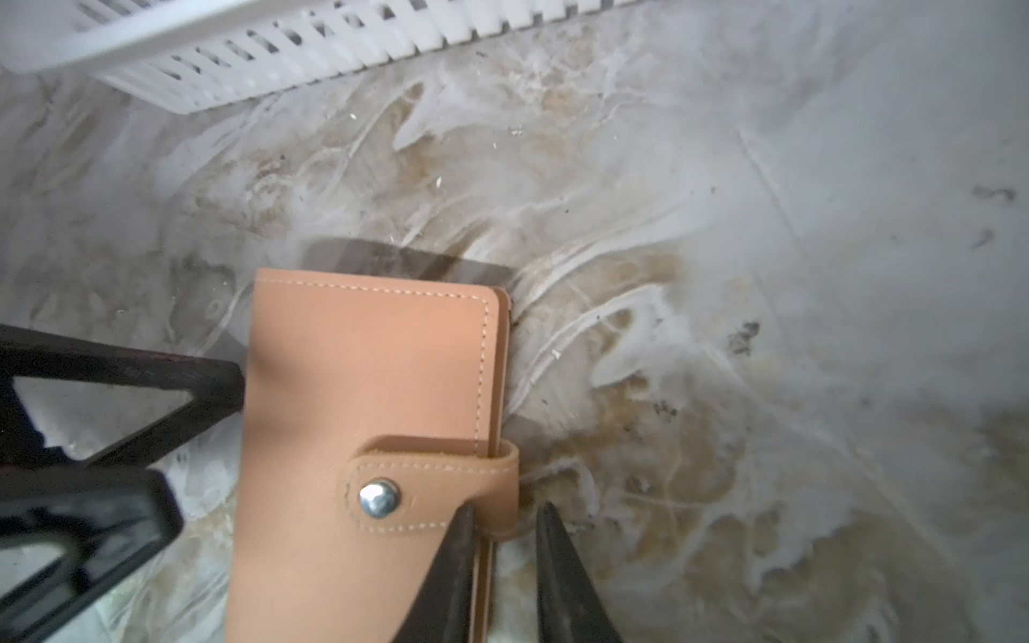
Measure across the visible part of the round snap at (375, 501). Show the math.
True size ≈ 1.1 cm
Edges: (363, 511), (395, 486)
Size in pixels = √((395 − 363)² + (511 − 486)²) = 41 px
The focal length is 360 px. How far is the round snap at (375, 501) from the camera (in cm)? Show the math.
Distance from the camera = focal length × true size ÷ size in pixels = 360 × 1.1 ÷ 41 = 9.7 cm
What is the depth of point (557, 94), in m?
0.105
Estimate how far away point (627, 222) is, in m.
0.099
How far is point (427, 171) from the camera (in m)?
0.115
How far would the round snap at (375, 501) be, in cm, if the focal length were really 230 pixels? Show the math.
Distance from the camera = focal length × true size ÷ size in pixels = 230 × 1.1 ÷ 41 = 6.2 cm
